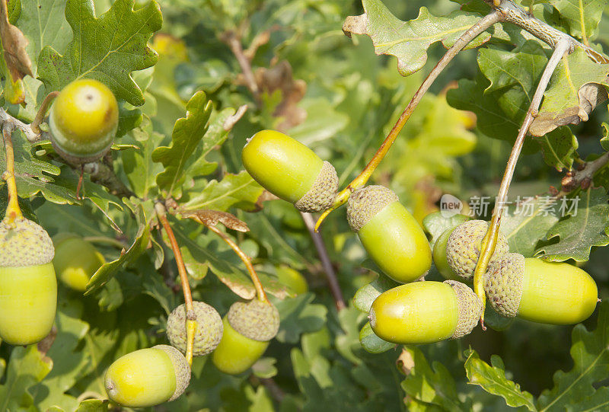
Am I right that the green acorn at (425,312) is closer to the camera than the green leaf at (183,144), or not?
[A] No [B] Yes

[B]

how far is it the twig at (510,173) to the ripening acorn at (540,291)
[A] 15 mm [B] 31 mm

[B]

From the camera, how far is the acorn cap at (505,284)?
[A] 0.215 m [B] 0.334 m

[A]

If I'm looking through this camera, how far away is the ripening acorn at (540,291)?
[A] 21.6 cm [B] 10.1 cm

[A]

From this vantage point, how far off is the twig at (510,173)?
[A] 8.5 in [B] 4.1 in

[A]

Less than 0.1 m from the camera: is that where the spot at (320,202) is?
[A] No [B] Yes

[A]

